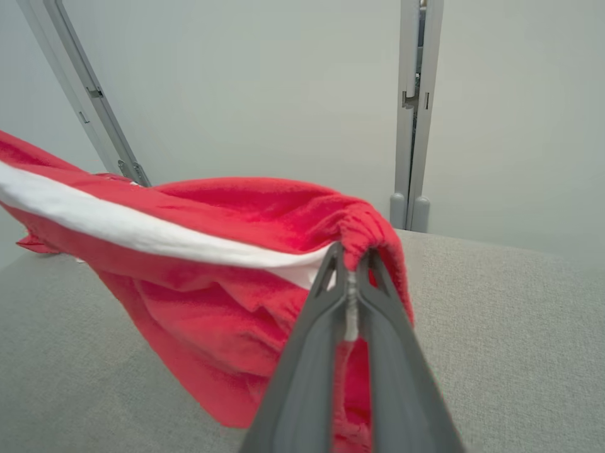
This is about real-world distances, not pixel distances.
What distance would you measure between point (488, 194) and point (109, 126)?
48.12 inches

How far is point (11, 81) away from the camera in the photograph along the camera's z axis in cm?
82.2

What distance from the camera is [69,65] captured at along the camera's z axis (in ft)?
3.20

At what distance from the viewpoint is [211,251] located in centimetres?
12.4

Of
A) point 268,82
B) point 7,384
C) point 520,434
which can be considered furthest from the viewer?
point 268,82

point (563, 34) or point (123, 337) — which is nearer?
point (123, 337)

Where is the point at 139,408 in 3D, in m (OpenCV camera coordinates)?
(-0.165, 0.186, 0.330)

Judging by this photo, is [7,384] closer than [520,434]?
No

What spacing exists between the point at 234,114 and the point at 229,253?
34.01 inches

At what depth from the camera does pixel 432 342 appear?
33.0cm

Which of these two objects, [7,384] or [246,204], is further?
[7,384]

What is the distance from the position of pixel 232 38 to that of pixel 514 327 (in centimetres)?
83.4

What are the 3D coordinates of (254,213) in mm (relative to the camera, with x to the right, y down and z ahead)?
(-20, -5, 135)

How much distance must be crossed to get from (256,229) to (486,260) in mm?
419

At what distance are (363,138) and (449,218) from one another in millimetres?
313

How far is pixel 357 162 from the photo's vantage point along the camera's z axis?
0.82 meters

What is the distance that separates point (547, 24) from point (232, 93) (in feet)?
2.38

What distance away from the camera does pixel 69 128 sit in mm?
969

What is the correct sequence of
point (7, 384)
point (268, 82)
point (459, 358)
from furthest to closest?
point (268, 82) → point (7, 384) → point (459, 358)

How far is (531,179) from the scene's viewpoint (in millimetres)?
636

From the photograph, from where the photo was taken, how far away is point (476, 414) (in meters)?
0.27

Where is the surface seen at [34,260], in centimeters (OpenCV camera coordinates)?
(-45.2, 5.7, 56.5)

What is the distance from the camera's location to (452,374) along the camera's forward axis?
0.985 feet
